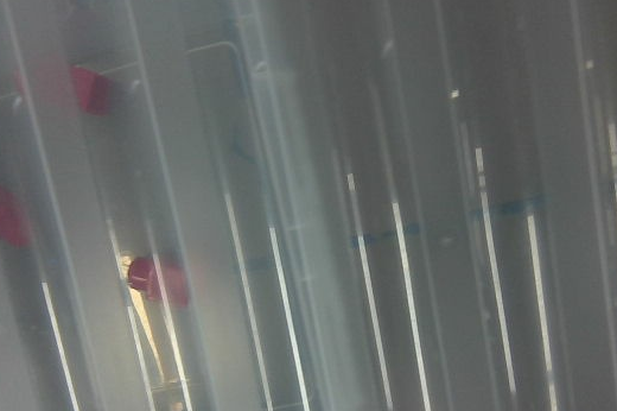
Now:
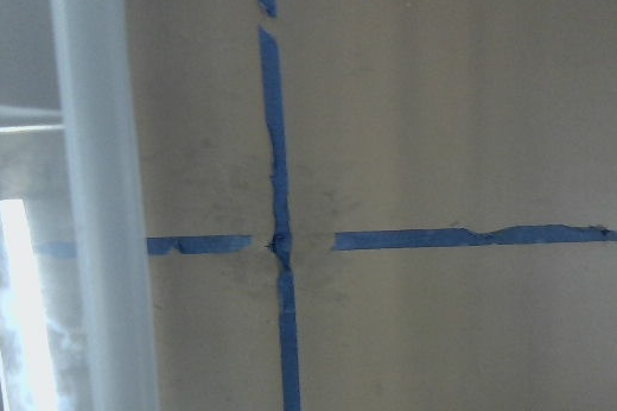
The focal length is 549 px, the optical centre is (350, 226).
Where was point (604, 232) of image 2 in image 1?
out of view
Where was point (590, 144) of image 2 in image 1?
out of view
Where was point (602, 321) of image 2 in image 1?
out of view
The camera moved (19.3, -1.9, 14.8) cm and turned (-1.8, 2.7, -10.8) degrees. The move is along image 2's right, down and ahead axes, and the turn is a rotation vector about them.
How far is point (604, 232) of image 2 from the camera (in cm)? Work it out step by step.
In image 1: out of view, so can't triangulate
Depth by eye ≈ 29.8 cm
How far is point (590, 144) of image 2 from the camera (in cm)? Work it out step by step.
In image 1: out of view, so can't triangulate
Depth by eye ≈ 29.0 cm
